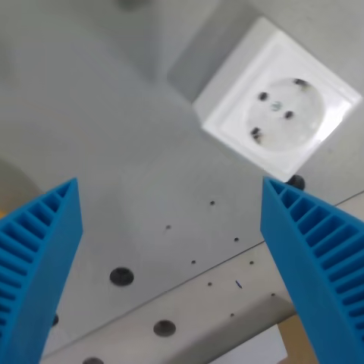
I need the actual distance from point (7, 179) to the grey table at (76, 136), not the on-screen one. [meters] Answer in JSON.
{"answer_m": 0.056}
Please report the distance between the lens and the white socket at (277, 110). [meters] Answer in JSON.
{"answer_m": 0.260}
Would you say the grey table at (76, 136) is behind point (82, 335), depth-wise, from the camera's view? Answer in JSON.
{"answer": false}
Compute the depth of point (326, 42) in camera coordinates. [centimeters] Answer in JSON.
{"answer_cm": 27.9}
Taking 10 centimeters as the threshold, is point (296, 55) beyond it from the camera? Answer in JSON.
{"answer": true}
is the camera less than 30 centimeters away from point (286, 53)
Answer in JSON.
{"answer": true}
